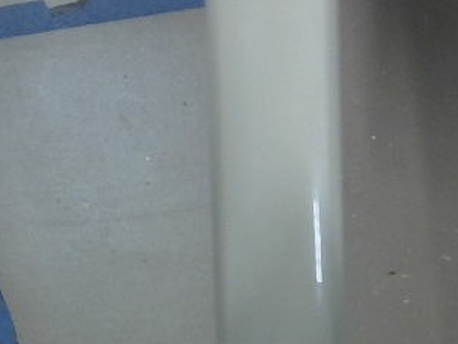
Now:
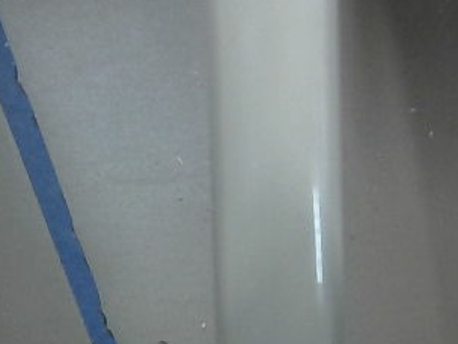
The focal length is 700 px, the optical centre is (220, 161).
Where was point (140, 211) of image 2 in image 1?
[52, 251]
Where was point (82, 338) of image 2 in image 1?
out of view
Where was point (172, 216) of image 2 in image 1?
[81, 256]
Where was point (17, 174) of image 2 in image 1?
out of view
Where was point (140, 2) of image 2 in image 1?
[48, 62]
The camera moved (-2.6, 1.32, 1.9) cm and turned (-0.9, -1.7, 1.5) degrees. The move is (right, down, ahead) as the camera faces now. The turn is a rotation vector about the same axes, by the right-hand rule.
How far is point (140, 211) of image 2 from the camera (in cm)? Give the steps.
Same point in image 1: (52, 251)
Lens distortion: small
With the camera's turn undone = (52, 251) rotated by (0.9, 1.7, -1.5) degrees = (76, 243)
Disparity in x = 76 - 140 = -64 px
Pixels from centre = 76 - 220 = -144 px
Depth = (focal length · move right - pixels from centre · move ahead) / disparity = (700 · (-2.6) - (-144) · 1.9) / (-64) = (-1820 - (-273.6)) / (-64) = -1546.4 / (-64) = 24.2 cm
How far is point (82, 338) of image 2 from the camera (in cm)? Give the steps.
Same point in image 1: out of view, so can't triangulate
Depth by eye ≈ 27.2 cm
